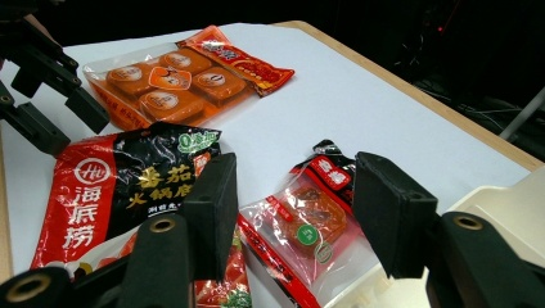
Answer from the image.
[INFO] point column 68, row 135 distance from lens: 0.31 metres
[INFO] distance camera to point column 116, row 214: 0.22 metres
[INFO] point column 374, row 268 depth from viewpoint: 0.18 metres
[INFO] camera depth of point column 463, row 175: 0.33 metres
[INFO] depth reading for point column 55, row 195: 0.22 metres
